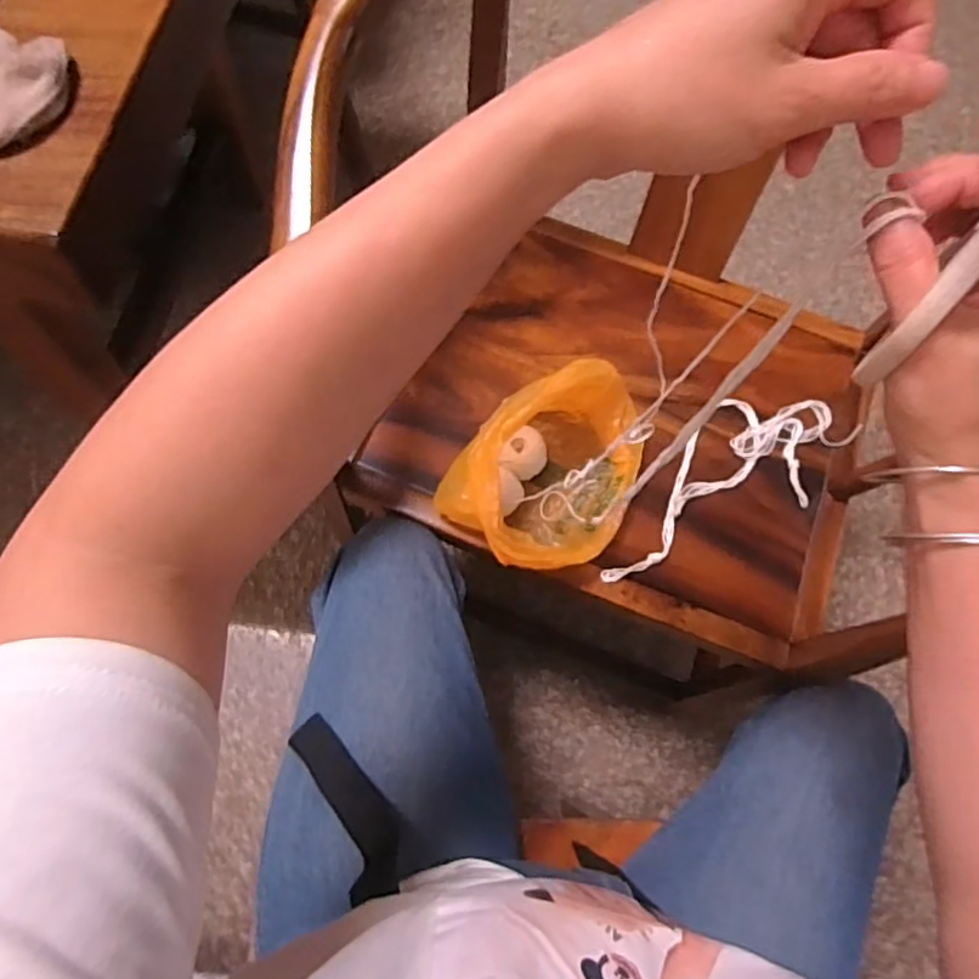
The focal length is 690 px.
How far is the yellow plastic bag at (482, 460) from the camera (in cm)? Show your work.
Endpoints: (625, 384), (491, 553)
True span: about 20.5 cm
Span in the image = sqrt((625 - 491)^2 + (553 - 384)^2) = 216 px
Distance from the camera = focal length * true span / span in the image = 690 * 20.5 / 216 = 65.5 cm
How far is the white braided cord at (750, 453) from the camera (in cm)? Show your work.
Endpoints: (601, 579), (861, 420)
True span: about 32.0 cm
Span in the image = sqrt((861 - 601)^2 + (579 - 420)^2) = 305 px
Distance from the camera = focal length * true span / span in the image = 690 * 32.0 / 305 = 72.4 cm
